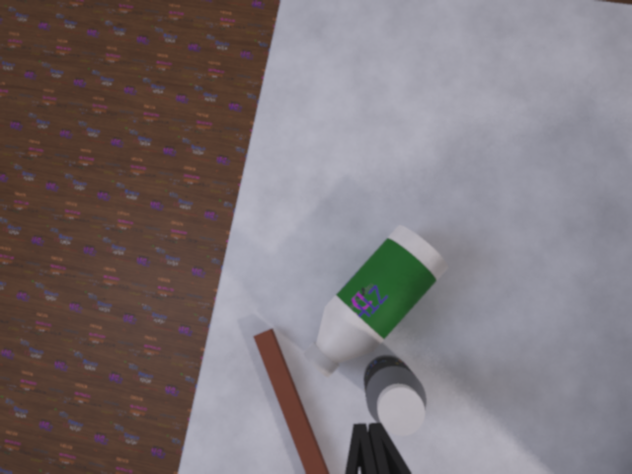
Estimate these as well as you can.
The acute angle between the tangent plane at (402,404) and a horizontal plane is 0°.
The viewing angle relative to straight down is 9°.
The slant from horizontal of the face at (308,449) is 0°.
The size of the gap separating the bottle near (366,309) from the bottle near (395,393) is 0.9 centimeters.
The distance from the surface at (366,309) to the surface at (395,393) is 8.2 centimeters.
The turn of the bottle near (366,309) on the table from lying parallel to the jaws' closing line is 46°.
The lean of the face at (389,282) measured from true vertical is 87°.
